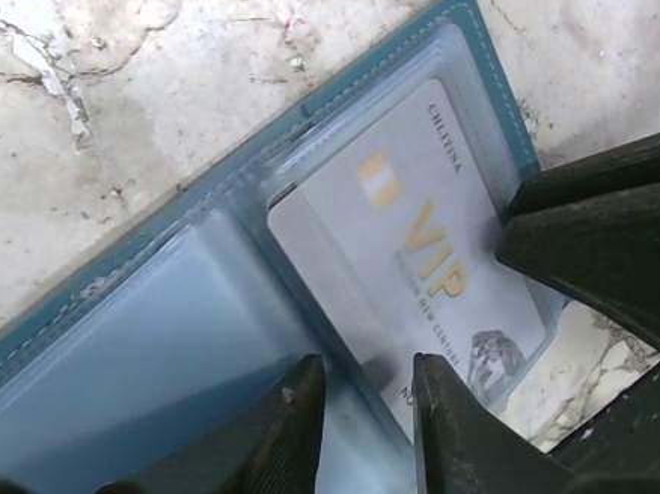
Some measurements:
Prompt: Going by the image alone, is the card holder near (142,353) on the right or the left of the white credit card?
Response: Left

Prompt: Answer down or up: on screen, which way is the card holder near (142,353) from the white credit card?
Response: Down

